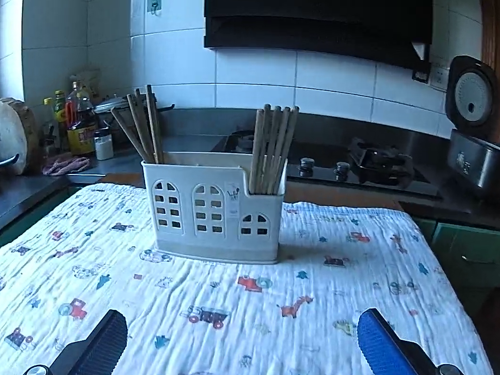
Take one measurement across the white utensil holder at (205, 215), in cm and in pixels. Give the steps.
Real size ≈ 18.6 cm
Edge pixels: (150, 203), (281, 211)
Apparent size = sqrt((281 - 150)^2 + (211 - 203)^2) = 131 px
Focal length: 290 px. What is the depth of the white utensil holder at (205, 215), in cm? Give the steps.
Depth = focal length * real size / apparent size = 290 * 18.6 / 131 = 41.2 cm
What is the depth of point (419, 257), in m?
0.44
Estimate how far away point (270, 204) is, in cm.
38.0
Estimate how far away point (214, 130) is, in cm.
119.2
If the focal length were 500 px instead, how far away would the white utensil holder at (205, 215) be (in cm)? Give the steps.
Depth = focal length * real size / apparent size = 500 * 18.6 / 131 = 71.0 cm
